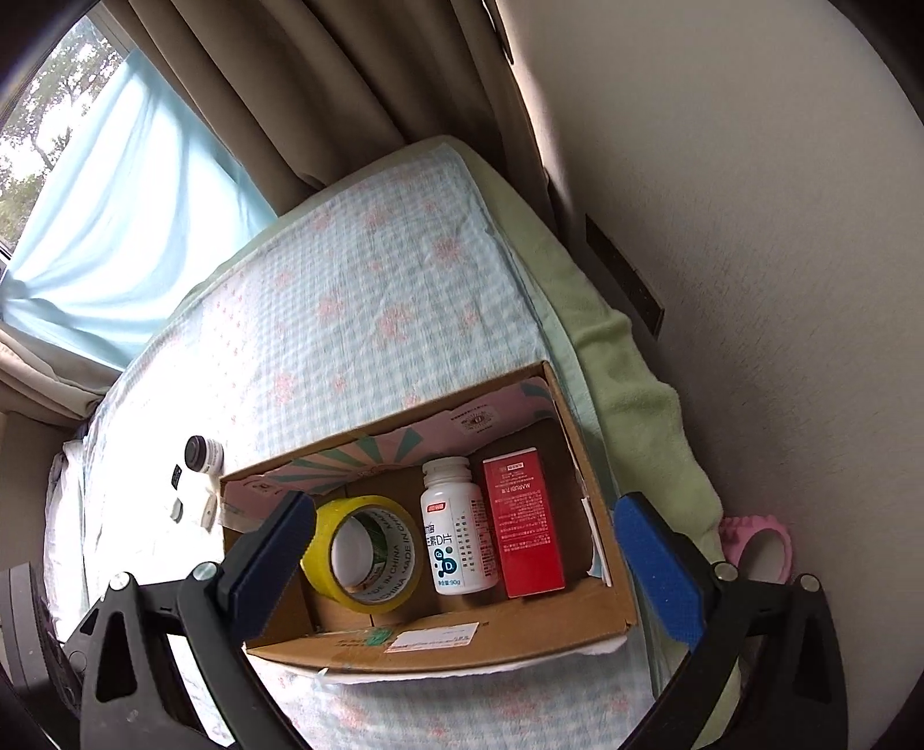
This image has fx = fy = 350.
| shallower of the small black-lidded jar seen at (x=203, y=454) and the white calcium tablet bottle seen at (x=463, y=566) | white calcium tablet bottle |
| the yellow tape roll seen at (x=399, y=555) depth estimate (mm) | 251 |
| estimated width of the white calcium tablet bottle seen at (x=463, y=566) (mm) | 44 |
